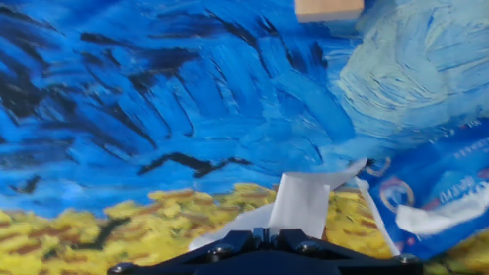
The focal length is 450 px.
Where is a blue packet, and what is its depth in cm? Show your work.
Position in the image: (449, 189)
Edge pixels: (427, 144), (470, 236)
Span in the image = √((470 - 427)² + (236 - 144)²) = 102 px
True span ≈ 9.5 cm
Distance = focal length × true span / span in the image = 450 × 9.5 / 102 = 41.9 cm
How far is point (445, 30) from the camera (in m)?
0.441
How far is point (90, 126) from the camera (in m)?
0.470
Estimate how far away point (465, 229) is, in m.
0.416
